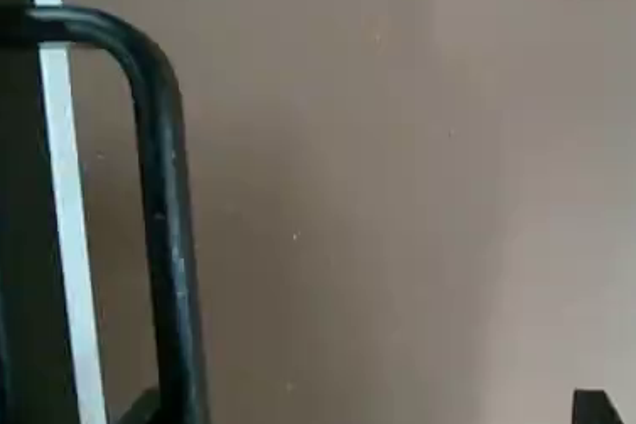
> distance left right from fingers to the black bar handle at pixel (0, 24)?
left 7.0 centimeters
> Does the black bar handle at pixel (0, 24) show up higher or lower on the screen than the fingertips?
higher
